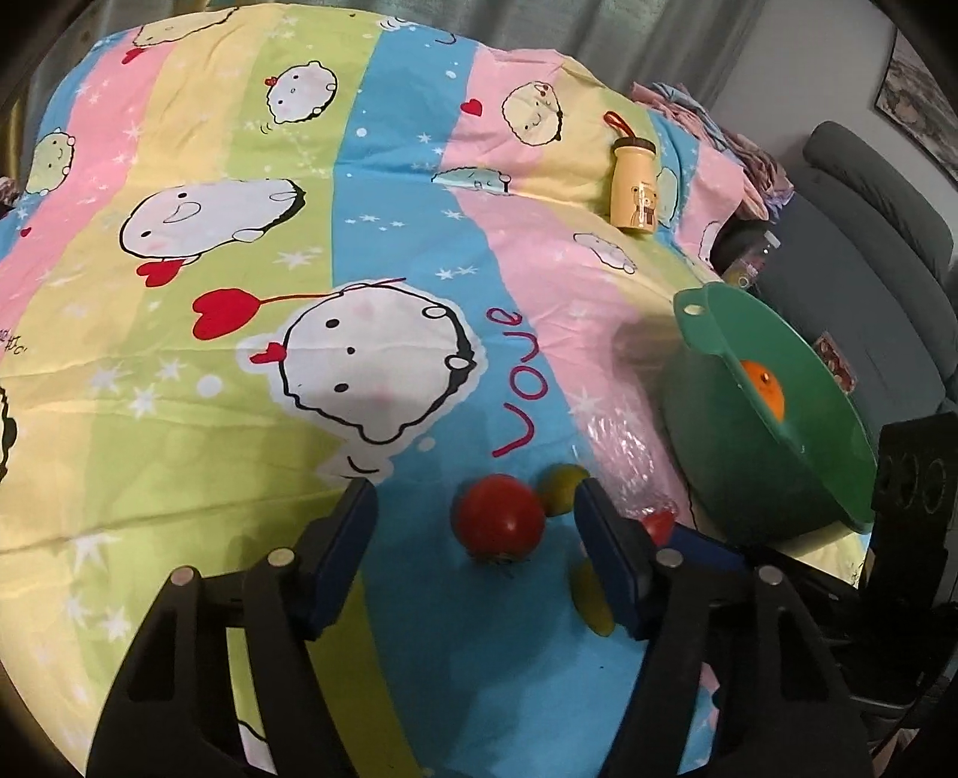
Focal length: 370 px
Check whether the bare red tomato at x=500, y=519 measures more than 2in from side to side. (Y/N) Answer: N
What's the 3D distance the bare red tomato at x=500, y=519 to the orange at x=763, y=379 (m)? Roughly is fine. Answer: ~0.21m
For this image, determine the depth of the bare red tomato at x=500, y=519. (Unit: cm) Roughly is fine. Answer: ~12cm
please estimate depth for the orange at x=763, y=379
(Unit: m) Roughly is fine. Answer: ~0.20m
